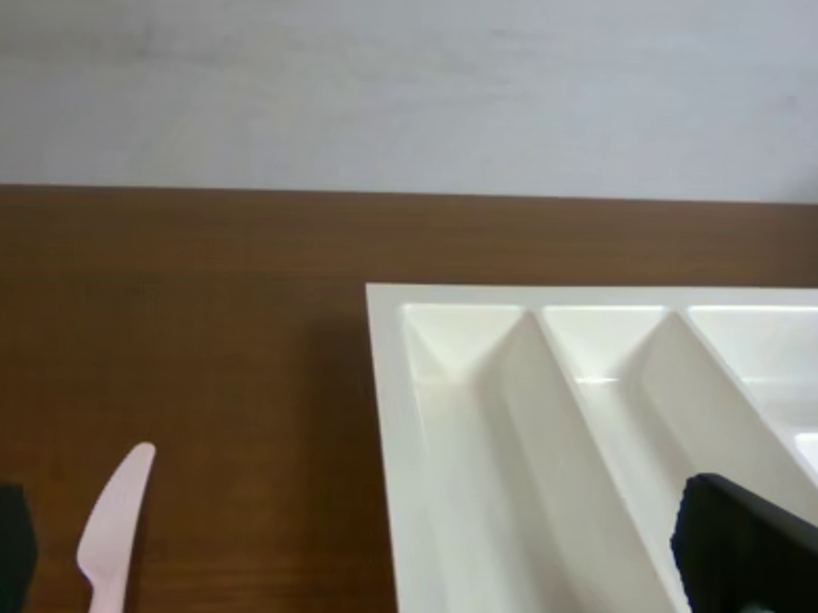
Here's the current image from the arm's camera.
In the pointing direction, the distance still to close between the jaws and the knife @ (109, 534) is 5.3 in.
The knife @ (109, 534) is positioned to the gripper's left.
